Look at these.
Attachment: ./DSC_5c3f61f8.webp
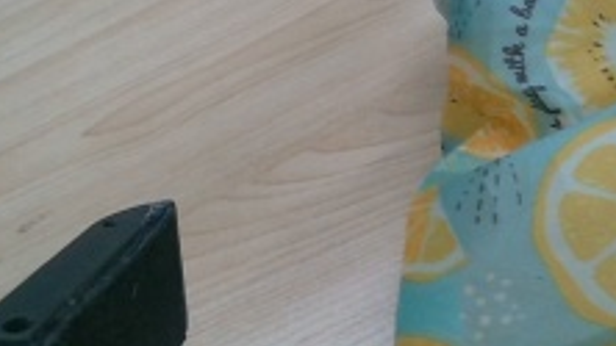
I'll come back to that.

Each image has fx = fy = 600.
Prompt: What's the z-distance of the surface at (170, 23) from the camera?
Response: About 0.260 metres from the camera.

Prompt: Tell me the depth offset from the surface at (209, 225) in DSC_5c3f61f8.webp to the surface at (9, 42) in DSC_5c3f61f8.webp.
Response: That's about 0.059 metres.

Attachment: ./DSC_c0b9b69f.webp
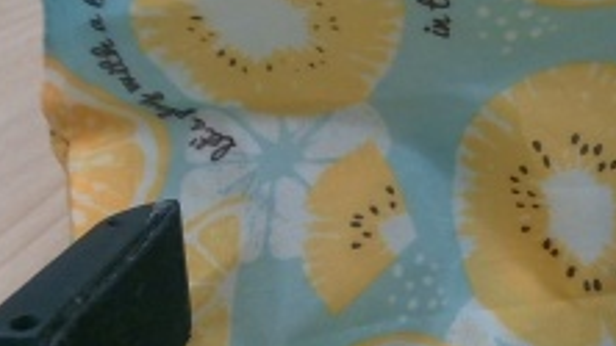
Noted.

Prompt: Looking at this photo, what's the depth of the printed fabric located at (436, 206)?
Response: Around 0.099 metres.

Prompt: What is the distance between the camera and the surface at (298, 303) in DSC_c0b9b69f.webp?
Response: I'd estimate 0.098 metres.

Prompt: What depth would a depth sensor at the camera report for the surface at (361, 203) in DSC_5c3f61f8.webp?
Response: Close to 0.204 metres.

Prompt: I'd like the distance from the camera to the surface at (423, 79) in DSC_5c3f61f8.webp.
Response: Maybe 0.224 metres.

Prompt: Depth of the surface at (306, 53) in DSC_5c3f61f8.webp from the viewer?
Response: The depth is 0.239 metres.

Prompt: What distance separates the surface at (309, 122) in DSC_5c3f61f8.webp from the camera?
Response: 0.224 metres.

